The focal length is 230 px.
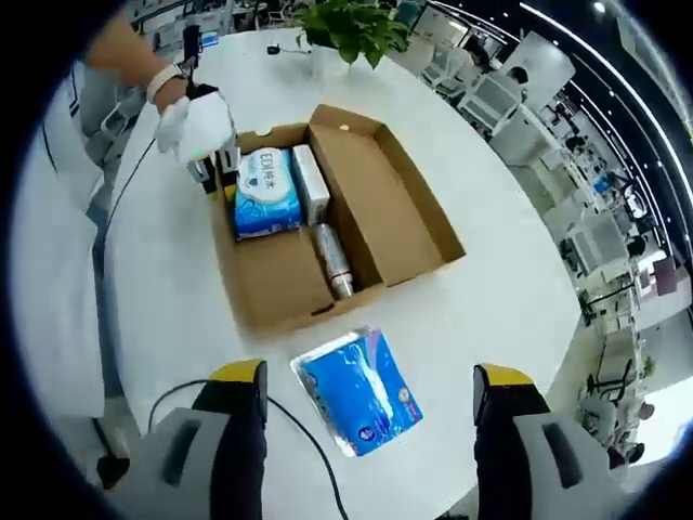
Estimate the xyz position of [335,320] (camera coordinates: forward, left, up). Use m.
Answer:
(0.303, 0.036, -0.076)

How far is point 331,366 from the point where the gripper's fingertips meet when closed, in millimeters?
110

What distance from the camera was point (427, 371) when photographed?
30.9cm

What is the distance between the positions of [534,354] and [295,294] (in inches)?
20.82

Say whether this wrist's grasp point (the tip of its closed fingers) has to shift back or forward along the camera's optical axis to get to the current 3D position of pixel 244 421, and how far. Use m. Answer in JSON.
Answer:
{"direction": "back", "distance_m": 0.071}

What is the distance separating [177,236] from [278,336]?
23.2cm

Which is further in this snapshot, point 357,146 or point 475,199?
point 475,199

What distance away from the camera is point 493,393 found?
7.1 centimetres

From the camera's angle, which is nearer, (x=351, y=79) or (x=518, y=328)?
(x=518, y=328)

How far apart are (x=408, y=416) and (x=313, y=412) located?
0.391ft

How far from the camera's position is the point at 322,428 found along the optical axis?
0.237 metres

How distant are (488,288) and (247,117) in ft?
2.157

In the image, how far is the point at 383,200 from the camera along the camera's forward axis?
32.6 cm

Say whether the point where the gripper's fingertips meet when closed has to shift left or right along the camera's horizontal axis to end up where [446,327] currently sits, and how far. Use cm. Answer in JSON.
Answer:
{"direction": "right", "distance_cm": 12.8}

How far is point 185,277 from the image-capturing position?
0.261 meters

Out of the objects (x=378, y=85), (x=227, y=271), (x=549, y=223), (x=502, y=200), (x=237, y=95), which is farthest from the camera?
(x=549, y=223)

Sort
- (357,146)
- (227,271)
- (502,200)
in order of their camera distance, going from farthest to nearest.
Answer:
(502,200) → (357,146) → (227,271)

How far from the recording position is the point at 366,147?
14.88 inches

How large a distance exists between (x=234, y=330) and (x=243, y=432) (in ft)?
0.808

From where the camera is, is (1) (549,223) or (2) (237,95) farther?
(1) (549,223)

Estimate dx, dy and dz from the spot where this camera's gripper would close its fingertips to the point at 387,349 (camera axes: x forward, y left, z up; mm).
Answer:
(114, -17, -40)

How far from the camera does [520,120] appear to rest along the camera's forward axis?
186.8 centimetres

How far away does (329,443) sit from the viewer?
0.231 meters

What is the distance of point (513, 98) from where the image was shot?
4.822 ft

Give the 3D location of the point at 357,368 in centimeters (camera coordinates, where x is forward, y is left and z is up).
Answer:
(22.2, 0.4, -10.9)

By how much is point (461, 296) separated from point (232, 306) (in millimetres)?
372

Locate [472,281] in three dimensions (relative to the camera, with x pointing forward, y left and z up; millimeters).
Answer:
(404, -213, -33)
